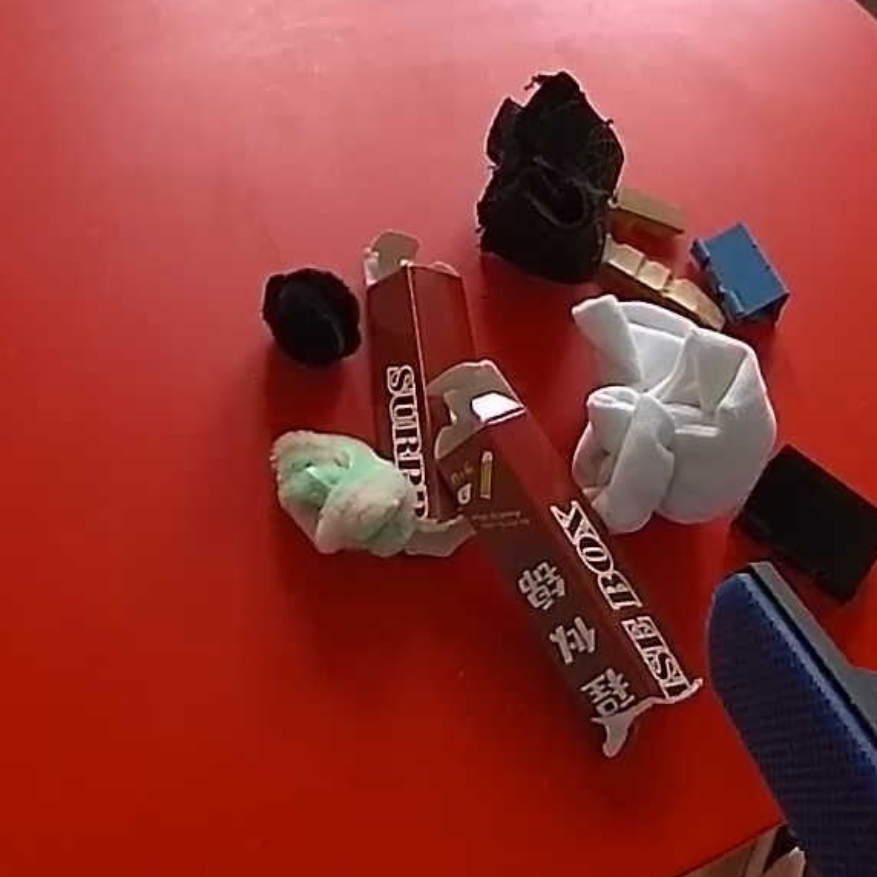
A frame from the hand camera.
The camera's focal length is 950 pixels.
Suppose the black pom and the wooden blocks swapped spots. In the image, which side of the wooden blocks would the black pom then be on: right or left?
right
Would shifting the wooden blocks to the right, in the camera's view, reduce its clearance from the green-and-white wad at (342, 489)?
no
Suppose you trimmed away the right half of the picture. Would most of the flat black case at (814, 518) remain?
no
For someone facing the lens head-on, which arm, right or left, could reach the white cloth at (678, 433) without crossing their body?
left
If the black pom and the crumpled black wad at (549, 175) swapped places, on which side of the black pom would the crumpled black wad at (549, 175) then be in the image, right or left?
left
